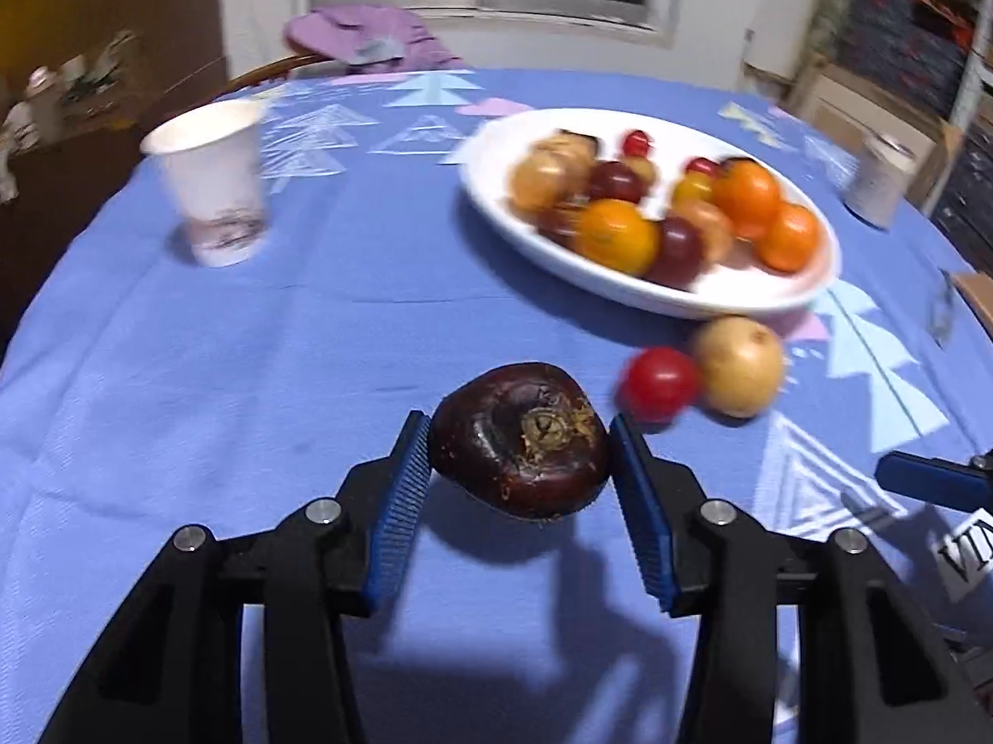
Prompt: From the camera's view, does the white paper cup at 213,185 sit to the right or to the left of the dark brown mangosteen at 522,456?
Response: left

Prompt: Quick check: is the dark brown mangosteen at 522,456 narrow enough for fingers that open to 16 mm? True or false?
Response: false

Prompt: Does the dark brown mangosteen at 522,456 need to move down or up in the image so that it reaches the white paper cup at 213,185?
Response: up

